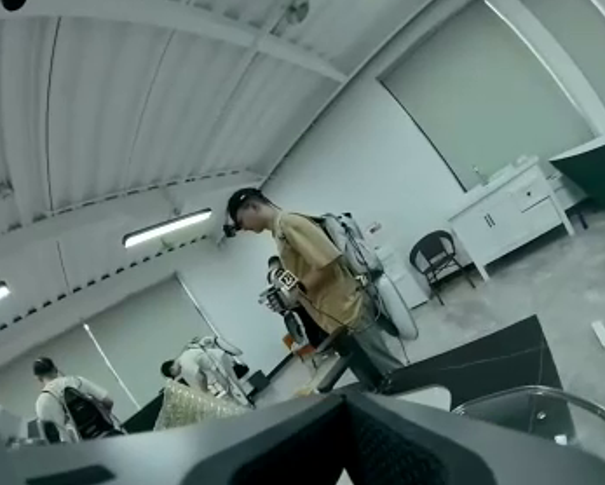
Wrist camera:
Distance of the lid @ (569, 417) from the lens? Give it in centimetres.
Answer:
Looks like 16.8 centimetres.
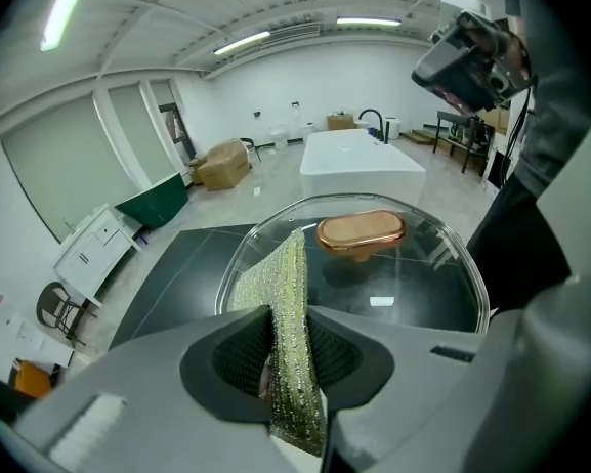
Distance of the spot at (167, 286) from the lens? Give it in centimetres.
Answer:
Looks like 19.6 centimetres.
